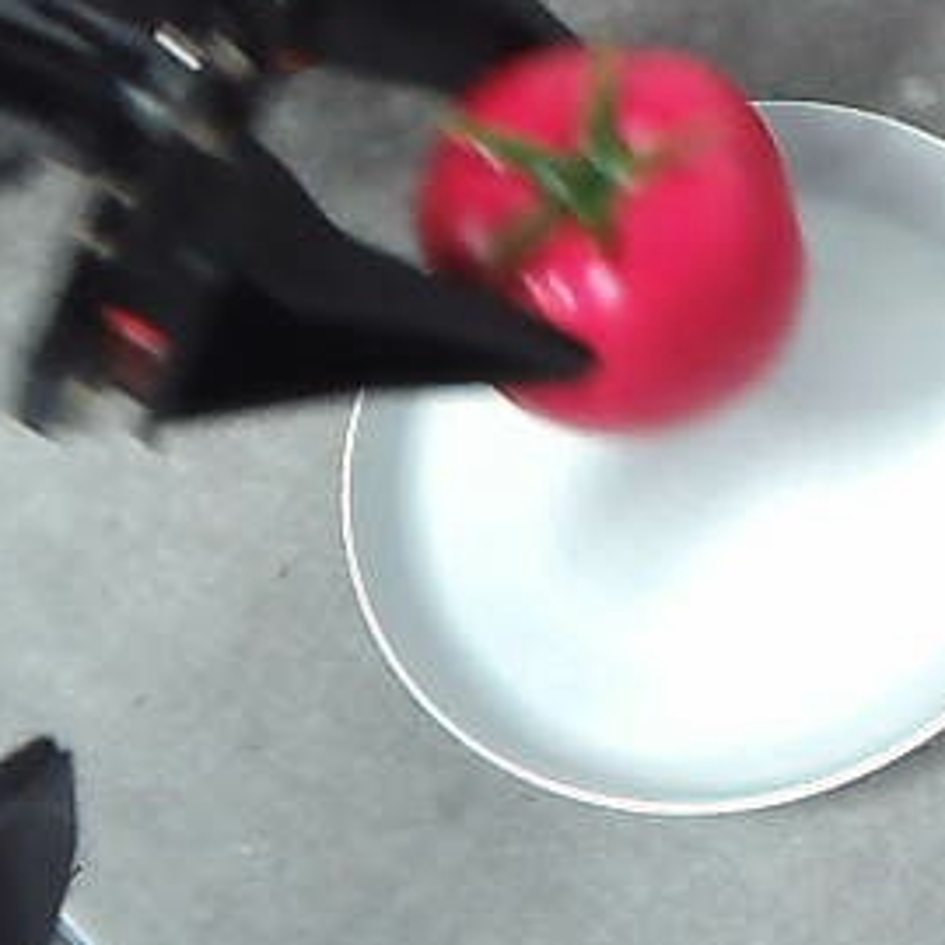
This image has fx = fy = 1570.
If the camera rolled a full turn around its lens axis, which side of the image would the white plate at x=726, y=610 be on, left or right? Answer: right
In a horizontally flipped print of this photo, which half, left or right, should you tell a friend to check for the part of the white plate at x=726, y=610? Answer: left
